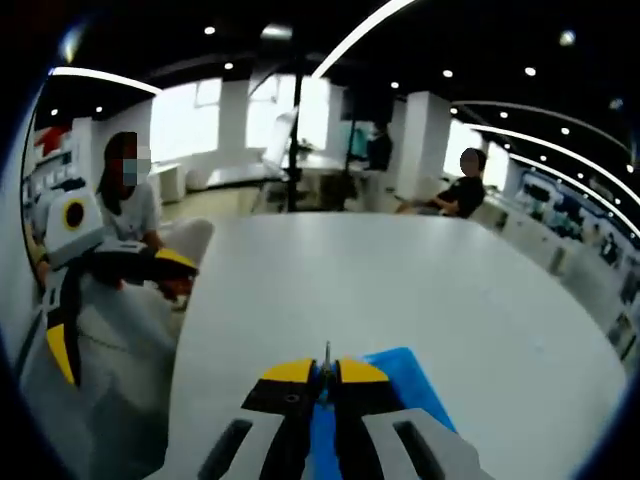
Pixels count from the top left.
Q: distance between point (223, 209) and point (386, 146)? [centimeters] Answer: That's roughly 230.3 centimeters.
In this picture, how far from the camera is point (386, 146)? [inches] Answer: It's about 82.9 inches away.
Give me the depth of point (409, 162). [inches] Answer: About 134.5 inches.
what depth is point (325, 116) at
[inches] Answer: Somewhere near 131.5 inches.
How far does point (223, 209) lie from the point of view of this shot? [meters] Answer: Point (223, 209) sits about 2.730 meters away.
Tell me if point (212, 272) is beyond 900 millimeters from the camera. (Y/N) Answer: N
